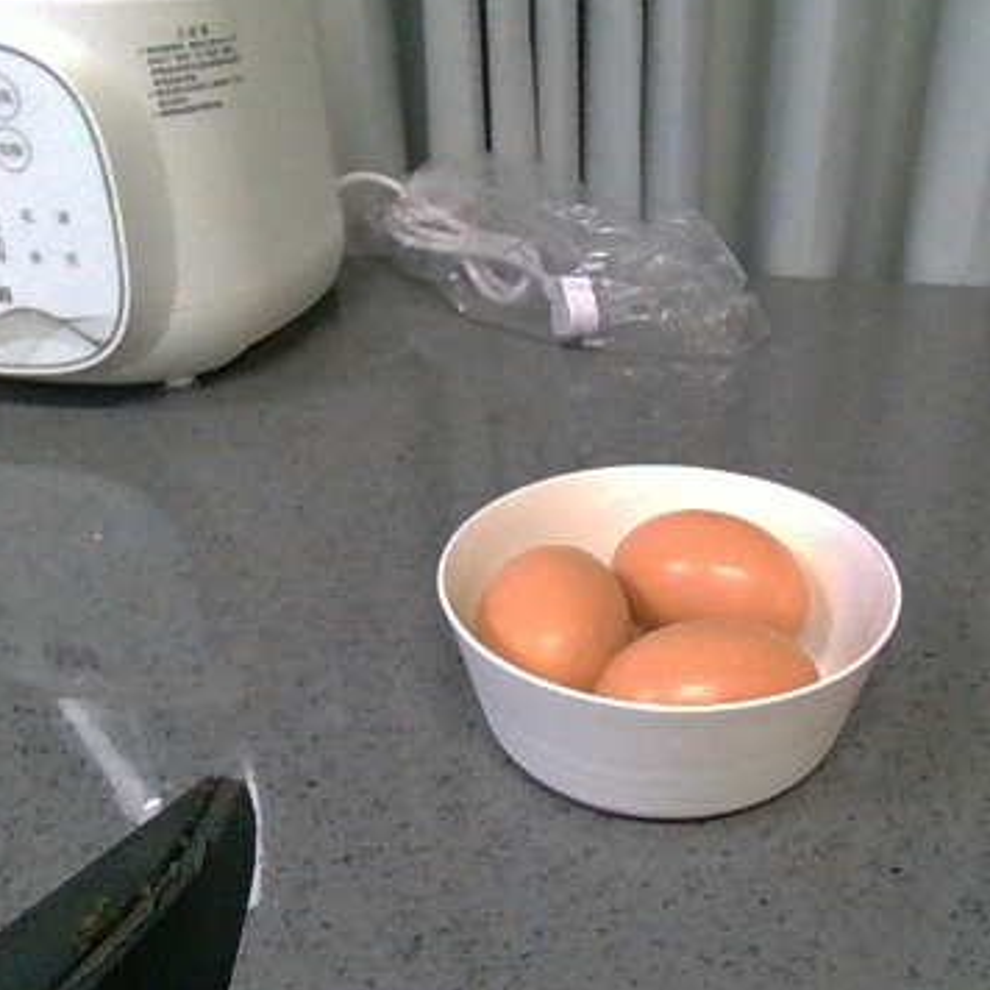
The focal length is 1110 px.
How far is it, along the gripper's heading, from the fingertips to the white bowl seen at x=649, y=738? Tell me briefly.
Around 115 mm to go.
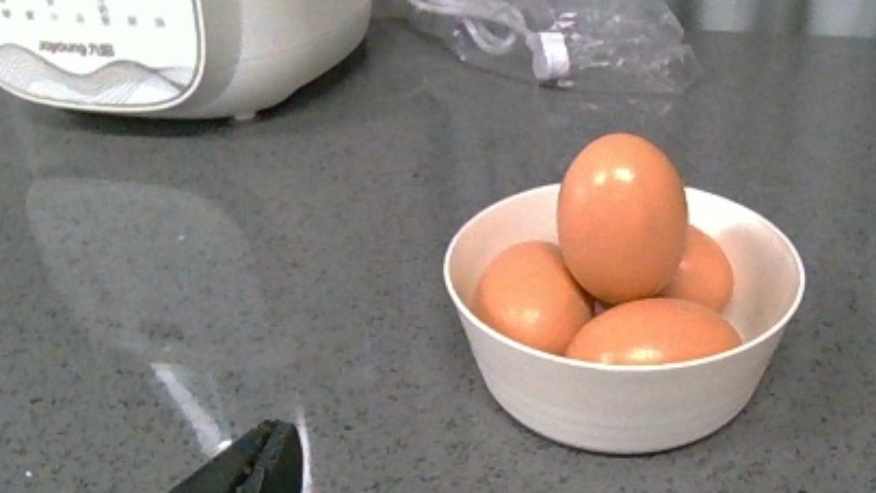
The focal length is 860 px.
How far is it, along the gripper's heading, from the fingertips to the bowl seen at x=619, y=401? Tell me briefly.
Around 117 mm to go.
